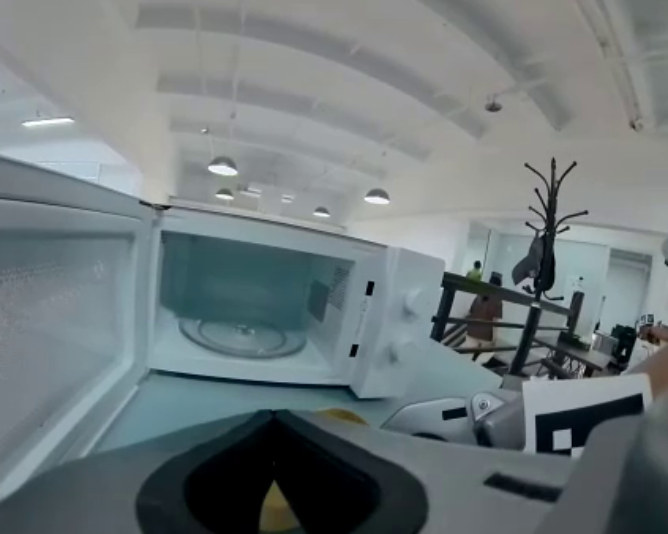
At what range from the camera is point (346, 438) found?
71 millimetres

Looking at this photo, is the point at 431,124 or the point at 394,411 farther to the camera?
the point at 431,124

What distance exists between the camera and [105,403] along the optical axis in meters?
0.144

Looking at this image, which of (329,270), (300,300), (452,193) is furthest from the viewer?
(452,193)

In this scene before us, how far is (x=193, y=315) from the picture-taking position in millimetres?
430

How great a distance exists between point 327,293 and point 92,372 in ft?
1.243

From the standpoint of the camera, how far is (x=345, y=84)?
11.040 ft

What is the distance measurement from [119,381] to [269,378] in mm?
214

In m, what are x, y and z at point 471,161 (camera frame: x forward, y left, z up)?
(4.596, -2.813, 2.098)

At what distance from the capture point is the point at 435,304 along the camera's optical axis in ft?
1.263

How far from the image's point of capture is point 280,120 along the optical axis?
13.604 ft

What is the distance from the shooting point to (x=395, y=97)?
3547mm

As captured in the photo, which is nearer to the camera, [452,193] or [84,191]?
[84,191]

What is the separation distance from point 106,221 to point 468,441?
0.320 m

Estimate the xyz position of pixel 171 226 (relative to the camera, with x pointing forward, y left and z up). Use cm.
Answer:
(25.6, 20.3, 5.7)

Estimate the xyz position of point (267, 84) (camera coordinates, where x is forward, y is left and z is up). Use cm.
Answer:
(332.4, 89.3, 299.9)

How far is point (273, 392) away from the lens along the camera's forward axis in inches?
13.02

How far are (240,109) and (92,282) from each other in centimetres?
485.4

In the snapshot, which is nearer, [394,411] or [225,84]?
[394,411]

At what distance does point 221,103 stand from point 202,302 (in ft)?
15.006

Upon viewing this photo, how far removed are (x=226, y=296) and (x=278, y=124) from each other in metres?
4.736

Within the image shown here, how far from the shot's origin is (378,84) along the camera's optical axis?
3.325 m

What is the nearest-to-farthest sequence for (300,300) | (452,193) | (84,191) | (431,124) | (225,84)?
1. (84,191)
2. (300,300)
3. (225,84)
4. (431,124)
5. (452,193)
